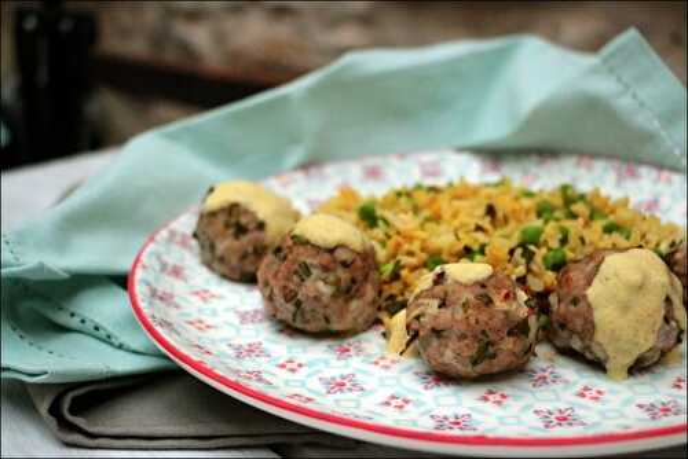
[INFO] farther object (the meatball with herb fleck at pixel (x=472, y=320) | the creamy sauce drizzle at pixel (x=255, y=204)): the creamy sauce drizzle
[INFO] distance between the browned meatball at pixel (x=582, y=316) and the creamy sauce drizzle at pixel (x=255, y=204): 6 in
